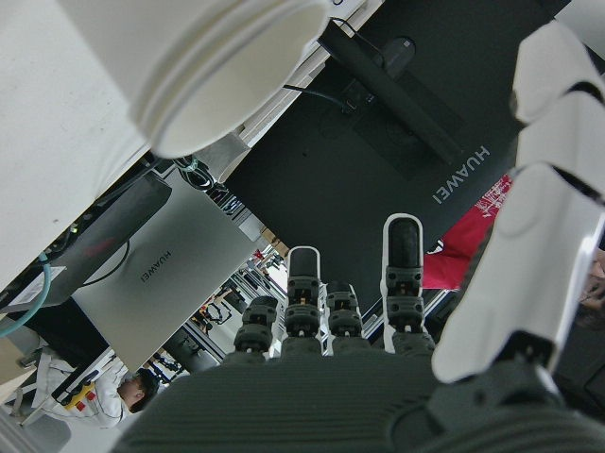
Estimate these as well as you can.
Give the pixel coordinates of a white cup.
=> column 189, row 66
